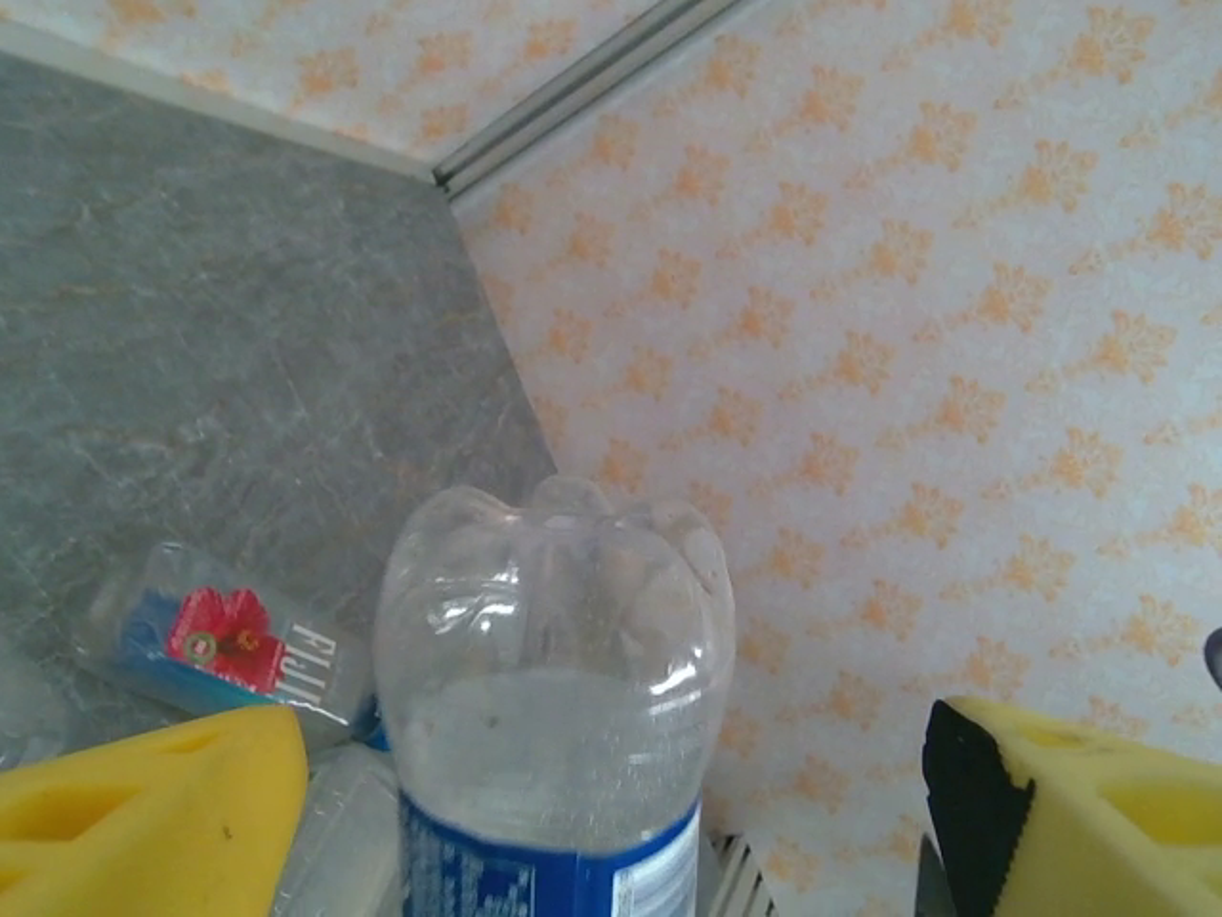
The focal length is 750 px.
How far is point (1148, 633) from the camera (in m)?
0.585
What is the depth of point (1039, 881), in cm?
6.9
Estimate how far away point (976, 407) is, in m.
0.612
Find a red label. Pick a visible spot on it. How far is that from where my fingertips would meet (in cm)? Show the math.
Where the fingertips would meet: pixel (611, 738), depth ≈ 9.4 cm
Red label: pixel (218, 635), depth ≈ 31.2 cm
Forward = object depth - fingertip depth = 31.2 - 9.4 = 21.8 cm
Right of the fingertips ≈ -16.1 cm
Down from the fingertips ≈ 3.8 cm
Total distance = √(forward² + right² + down²) = √(21.8² + (-16.1)² + 3.8²) = 27.4 cm
